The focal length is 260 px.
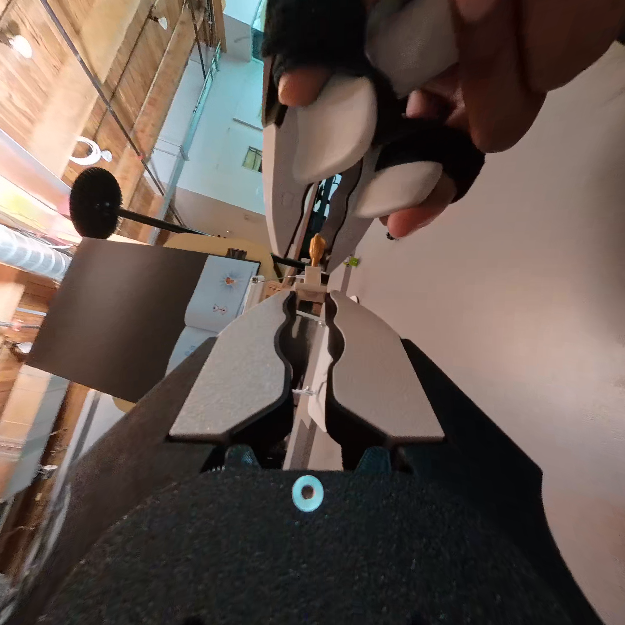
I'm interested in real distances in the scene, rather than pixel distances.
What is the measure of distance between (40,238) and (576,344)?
11.894 ft

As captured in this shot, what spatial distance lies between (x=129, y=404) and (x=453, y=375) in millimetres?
499

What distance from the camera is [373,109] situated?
0.291 feet

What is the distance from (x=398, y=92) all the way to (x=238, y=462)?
134 millimetres

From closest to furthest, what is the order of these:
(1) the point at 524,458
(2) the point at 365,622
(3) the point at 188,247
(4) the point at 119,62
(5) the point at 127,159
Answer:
(2) the point at 365,622 < (1) the point at 524,458 < (3) the point at 188,247 < (4) the point at 119,62 < (5) the point at 127,159

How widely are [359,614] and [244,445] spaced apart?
0.04 meters

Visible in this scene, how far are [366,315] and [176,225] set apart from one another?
1771 mm

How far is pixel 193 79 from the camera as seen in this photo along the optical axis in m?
4.54

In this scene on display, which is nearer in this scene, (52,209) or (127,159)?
(52,209)

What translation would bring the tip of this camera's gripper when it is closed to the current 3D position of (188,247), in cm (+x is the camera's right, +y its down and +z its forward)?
(-23.8, -11.6, 36.3)

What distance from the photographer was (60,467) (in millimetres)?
3382

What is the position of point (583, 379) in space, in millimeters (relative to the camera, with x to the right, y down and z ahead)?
(120, 30, 116)

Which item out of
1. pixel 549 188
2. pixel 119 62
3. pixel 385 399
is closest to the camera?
pixel 385 399

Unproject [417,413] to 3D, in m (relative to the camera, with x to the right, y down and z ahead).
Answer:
(0.027, 0.026, 0.069)

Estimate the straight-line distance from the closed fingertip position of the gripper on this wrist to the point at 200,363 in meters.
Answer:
0.07

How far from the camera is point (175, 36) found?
4200 mm

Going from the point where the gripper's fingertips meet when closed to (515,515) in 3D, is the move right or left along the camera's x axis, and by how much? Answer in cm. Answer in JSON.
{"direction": "right", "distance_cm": 4.0}

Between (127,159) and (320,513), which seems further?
(127,159)

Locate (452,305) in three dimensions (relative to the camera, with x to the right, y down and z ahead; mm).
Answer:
(113, -5, 211)

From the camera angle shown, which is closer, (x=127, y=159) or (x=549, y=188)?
(x=549, y=188)

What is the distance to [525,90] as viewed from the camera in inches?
3.62

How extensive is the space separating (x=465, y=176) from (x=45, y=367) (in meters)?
0.70

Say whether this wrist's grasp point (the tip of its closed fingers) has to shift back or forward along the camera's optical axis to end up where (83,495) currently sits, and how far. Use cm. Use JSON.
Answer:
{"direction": "back", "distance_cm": 9.2}

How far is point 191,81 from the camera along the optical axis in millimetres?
4520

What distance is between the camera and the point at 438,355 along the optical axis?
21.2 centimetres

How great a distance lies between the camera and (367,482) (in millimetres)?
51

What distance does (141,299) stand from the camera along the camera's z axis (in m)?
0.49
